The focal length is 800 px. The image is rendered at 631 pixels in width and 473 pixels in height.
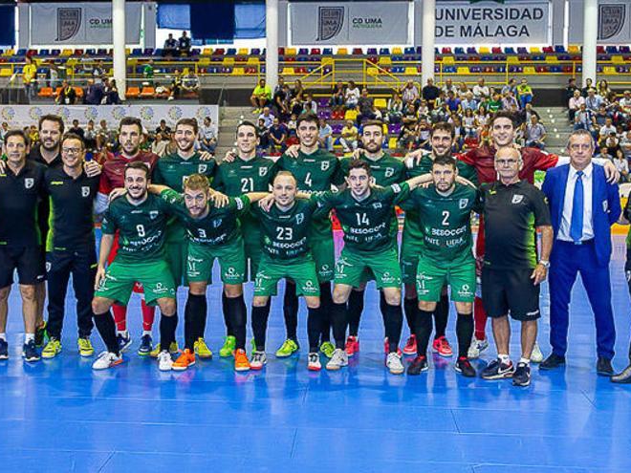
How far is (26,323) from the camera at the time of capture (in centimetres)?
639

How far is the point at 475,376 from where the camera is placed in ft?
19.6

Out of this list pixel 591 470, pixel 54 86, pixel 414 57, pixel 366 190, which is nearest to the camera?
pixel 591 470

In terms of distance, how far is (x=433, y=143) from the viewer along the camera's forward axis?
20.5 ft

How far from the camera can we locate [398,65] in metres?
28.0

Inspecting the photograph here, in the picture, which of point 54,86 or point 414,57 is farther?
point 414,57

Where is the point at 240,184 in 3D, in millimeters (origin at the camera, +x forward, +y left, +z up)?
(6474, 605, 416)

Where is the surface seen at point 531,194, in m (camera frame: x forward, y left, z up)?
(5.74, -1.53, 0.30)

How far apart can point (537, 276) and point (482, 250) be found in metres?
0.76

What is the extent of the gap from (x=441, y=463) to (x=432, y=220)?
219 cm

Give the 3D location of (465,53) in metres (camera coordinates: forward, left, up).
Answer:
(28.52, -5.29, 6.49)

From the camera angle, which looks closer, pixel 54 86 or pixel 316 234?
pixel 316 234

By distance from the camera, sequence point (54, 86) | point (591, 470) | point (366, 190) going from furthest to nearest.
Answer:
point (54, 86), point (366, 190), point (591, 470)

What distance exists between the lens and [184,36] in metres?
29.1

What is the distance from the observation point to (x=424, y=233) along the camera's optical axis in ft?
19.9

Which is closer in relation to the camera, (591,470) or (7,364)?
(591,470)

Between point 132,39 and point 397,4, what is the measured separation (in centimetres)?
996

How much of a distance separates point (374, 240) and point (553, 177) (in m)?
1.45

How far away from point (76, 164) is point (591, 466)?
14.0ft

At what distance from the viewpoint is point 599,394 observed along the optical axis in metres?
5.55

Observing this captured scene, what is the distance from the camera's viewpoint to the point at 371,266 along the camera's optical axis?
6.16 m

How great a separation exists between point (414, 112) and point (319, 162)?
16.6 m

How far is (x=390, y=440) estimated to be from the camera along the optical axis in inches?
180
